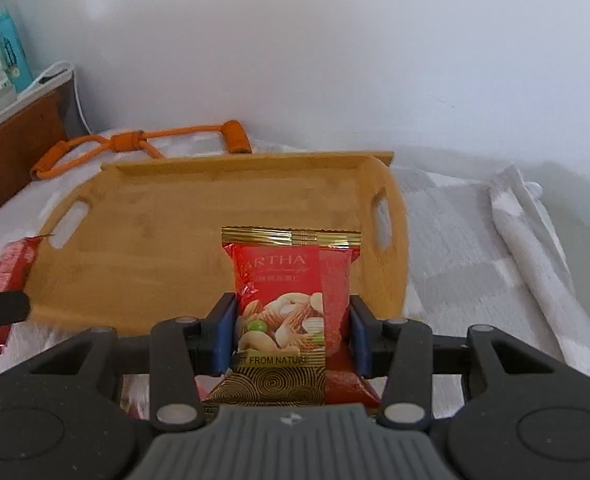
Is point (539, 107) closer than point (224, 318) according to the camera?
No

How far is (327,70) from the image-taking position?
449mm

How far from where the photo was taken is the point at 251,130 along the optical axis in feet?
1.853

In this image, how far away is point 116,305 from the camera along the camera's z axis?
1.023 ft

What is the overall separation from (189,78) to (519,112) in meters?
0.467

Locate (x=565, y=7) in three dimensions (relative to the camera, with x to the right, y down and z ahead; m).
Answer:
(0.274, -0.226, 0.269)

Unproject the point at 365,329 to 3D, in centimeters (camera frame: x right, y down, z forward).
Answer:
(1.9, 2.5, 10.4)

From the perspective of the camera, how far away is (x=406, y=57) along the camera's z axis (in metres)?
0.392

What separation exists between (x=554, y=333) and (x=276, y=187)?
308mm

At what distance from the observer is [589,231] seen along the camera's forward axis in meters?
0.369

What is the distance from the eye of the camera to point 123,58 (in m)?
0.580

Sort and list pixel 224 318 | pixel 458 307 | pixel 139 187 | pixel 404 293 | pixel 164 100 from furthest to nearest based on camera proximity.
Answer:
pixel 164 100 → pixel 139 187 → pixel 458 307 → pixel 404 293 → pixel 224 318

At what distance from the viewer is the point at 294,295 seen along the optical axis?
129 millimetres

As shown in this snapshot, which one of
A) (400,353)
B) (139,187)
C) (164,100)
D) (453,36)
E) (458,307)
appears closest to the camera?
(400,353)

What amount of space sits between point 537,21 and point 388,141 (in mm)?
241

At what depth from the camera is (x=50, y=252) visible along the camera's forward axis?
0.347 m

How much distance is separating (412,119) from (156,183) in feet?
1.050

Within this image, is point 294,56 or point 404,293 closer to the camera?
point 404,293

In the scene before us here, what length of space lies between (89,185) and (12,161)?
30.7 cm

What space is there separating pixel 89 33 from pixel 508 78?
68.4 cm

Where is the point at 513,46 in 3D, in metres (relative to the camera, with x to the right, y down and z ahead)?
(0.231, -0.197, 0.326)

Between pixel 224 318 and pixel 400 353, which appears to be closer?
pixel 400 353

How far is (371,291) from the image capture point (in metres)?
0.292
